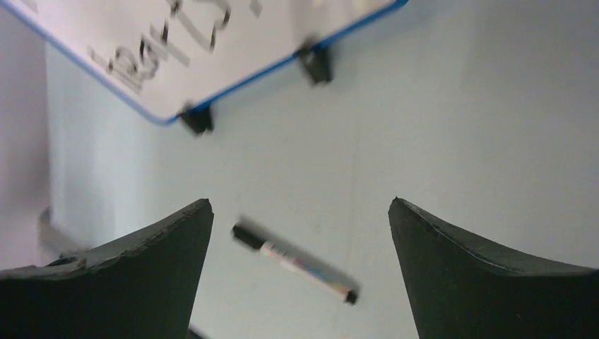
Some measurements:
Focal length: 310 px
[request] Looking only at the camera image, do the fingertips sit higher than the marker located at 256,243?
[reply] yes
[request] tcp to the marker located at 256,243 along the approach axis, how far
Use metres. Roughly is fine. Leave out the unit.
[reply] 0.06
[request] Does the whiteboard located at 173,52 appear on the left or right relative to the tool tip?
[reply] left
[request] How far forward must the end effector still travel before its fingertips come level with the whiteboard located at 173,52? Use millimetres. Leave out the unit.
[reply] 164
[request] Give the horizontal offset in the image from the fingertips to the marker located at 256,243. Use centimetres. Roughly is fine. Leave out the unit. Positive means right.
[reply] -5
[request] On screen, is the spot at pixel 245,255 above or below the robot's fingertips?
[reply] below
